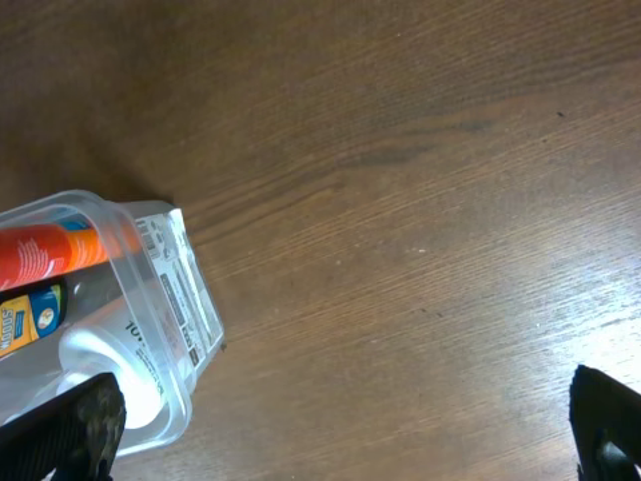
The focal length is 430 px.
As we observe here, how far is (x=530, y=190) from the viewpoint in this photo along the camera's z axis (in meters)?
0.272

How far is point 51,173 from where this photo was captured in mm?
304

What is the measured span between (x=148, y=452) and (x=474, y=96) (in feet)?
1.139

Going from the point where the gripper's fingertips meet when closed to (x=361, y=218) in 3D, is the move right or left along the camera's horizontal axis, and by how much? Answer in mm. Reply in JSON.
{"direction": "right", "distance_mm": 25}

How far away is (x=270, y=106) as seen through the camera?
0.922 feet

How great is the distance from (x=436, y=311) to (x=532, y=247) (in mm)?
75

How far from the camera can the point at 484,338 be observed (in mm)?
292

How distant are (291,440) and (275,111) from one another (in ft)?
0.769

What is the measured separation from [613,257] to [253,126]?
249 millimetres

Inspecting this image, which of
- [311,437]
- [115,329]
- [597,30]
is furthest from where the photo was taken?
[311,437]

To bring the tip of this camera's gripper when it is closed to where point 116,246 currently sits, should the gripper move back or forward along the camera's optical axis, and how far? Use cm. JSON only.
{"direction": "forward", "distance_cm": 11.5}

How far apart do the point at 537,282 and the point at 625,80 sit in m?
0.134

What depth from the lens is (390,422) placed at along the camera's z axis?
309 millimetres

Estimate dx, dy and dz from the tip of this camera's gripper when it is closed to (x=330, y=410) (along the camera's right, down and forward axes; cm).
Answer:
(0.6, 8.8, 21.8)

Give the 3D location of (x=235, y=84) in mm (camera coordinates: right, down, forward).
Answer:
(-55, -101, 281)

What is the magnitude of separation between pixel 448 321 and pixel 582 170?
129mm

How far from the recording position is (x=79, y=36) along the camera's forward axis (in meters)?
0.287

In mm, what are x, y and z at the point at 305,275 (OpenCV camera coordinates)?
(-10, 24, 298)

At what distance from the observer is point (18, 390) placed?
1.104ft

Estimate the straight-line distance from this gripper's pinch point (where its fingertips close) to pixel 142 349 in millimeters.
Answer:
158

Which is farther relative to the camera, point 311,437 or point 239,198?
point 311,437

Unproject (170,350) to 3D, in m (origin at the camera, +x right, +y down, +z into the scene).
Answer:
(-0.075, 0.055, 0.219)

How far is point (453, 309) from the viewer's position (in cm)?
29.1

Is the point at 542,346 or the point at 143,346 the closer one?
the point at 143,346

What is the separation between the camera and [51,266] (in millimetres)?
215

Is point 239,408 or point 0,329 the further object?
point 239,408

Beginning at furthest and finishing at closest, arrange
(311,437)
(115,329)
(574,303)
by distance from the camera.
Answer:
(311,437) > (574,303) > (115,329)
